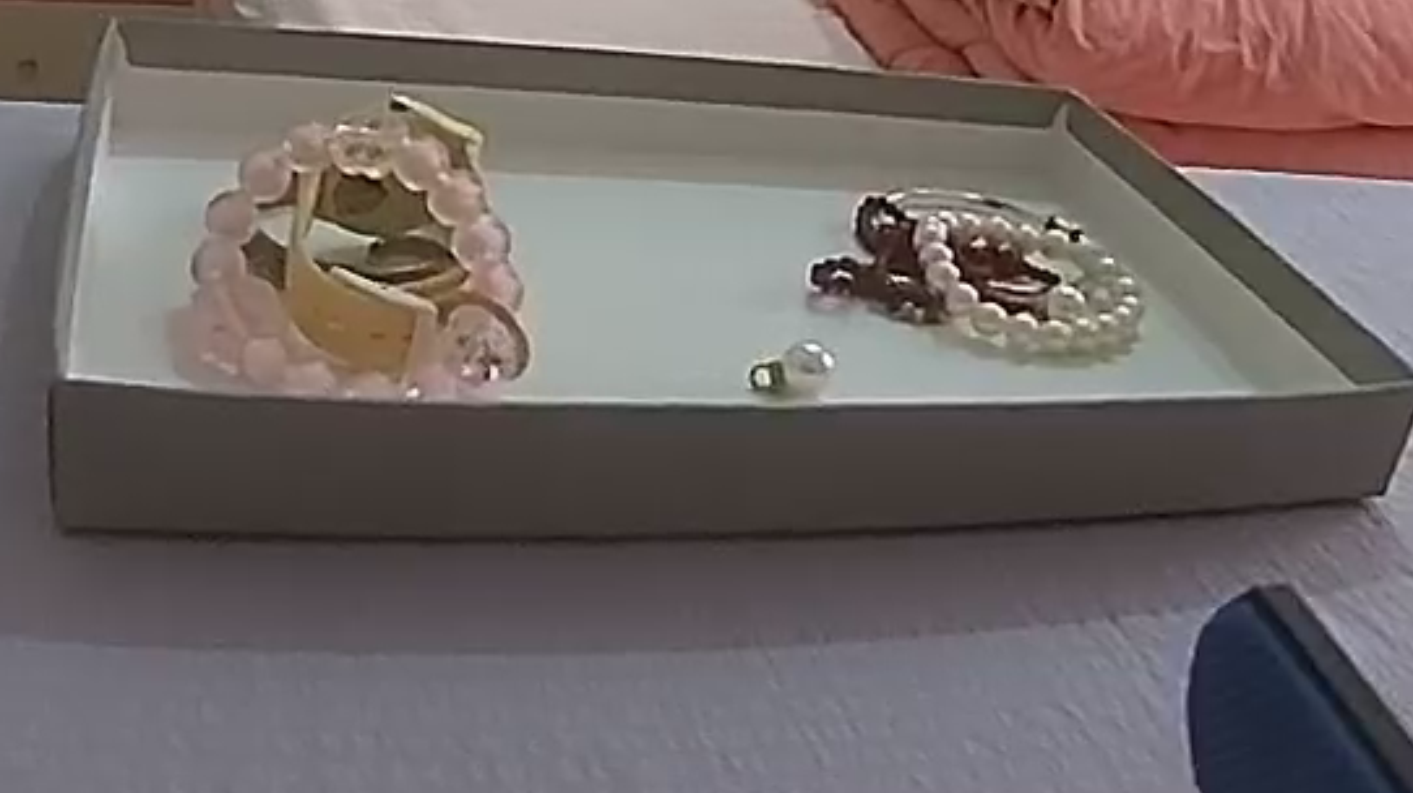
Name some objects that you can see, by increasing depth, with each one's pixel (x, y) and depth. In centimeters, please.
1. pink bead bracelet: [264, 311], 36.8 cm
2. white pearl bracelet: [1096, 309], 45.1 cm

